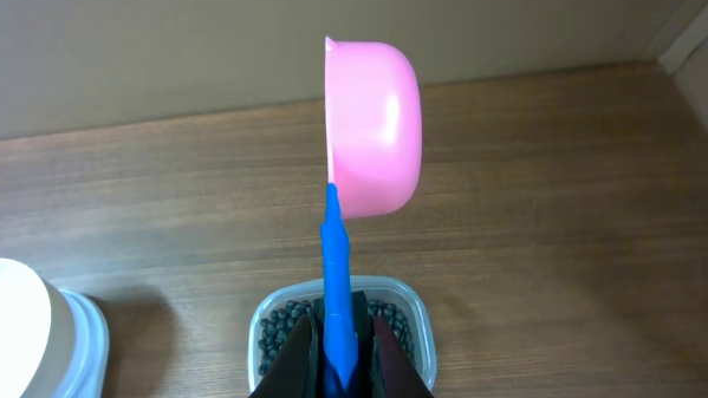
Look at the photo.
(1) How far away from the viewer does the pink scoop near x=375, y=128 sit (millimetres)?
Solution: 127 millimetres.
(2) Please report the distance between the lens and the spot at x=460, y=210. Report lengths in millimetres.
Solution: 463 millimetres.
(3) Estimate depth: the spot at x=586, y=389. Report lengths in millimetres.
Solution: 372 millimetres.
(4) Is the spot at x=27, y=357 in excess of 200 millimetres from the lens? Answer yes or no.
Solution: Yes.
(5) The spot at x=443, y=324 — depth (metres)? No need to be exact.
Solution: 0.40 metres.
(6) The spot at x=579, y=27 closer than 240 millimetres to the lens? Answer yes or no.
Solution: No.
